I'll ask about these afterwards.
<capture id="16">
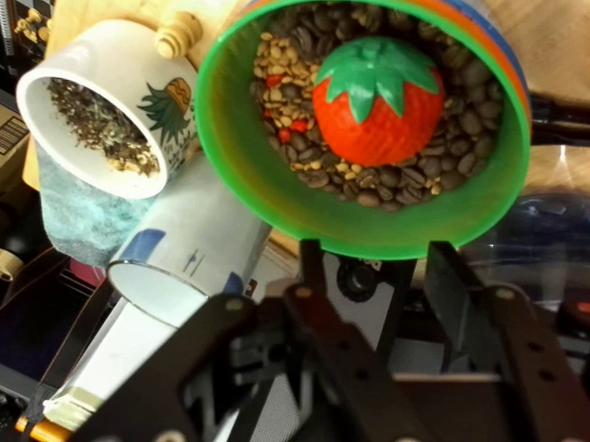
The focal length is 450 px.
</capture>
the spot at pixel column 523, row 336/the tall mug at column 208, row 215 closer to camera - the spot at pixel column 523, row 336
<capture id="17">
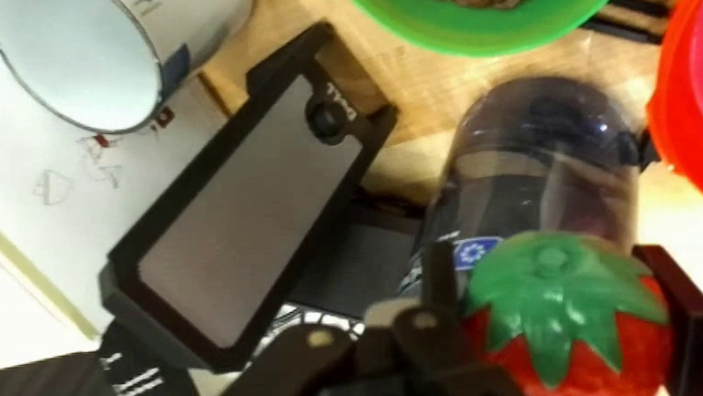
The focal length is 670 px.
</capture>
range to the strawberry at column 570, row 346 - 12.3 cm
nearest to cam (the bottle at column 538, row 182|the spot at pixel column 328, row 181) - the bottle at column 538, row 182
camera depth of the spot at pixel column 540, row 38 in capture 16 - 17.0 cm
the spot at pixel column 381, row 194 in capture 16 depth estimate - 19.7 cm
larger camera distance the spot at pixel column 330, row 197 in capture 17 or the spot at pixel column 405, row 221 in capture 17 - the spot at pixel column 405, row 221 in capture 17
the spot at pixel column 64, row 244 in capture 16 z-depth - 41.8 cm
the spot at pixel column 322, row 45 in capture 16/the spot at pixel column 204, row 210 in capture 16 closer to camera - the spot at pixel column 322, row 45 in capture 16
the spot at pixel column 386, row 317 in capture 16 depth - 25.2 cm
